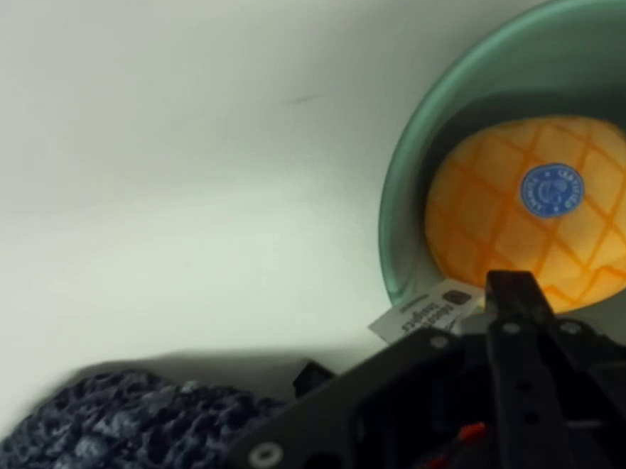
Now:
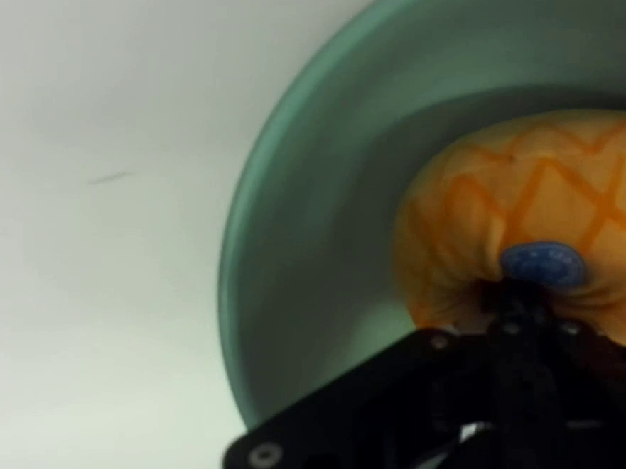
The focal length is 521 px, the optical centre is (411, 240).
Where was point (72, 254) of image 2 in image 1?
[275, 156]
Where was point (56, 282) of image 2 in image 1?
[262, 177]
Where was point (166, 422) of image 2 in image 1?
[332, 287]
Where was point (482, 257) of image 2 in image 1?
moved
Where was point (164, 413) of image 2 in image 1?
[331, 280]
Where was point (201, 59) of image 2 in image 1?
[377, 6]
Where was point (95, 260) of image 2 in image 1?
[291, 161]
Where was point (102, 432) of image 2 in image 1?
[287, 293]
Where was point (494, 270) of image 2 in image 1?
moved
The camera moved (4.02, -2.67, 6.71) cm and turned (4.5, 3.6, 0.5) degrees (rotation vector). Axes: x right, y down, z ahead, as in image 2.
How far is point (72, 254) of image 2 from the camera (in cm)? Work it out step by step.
Match in image 1: (275, 156)
Lens distortion: small
With the camera's turn undone = (275, 156) rotated by (-4.5, -3.6, -0.5) degrees = (240, 198)
Parallax in x = 240 − 72 = 168 px
Pixels from centre = 240 − 411 = -171 px
Depth = (focal length × move right − pixels from centre × move ahead) / parallax = (521 × 4.02 − (-171) × 6.71) / 168 = (2094.42 − (-1147.41)) / 168 = 3241.83 / 168 = 19.3 cm
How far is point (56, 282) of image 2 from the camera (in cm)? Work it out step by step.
Match in image 1: (262, 177)
Lens distortion: small
With the camera's turn undone = (262, 177) rotated by (-4.5, -3.6, -0.5) degrees = (227, 219)
Parallax in x = 227 − 56 = 171 px
Pixels from centre = 227 − 411 = -184 px
Depth = (focal length × move right − pixels from centre × move ahead) / parallax = (521 × 4.02 − (-184) × 6.71) / 171 = (2094.42 − (-1234.64)) / 171 = 3329.06 / 171 = 19.5 cm
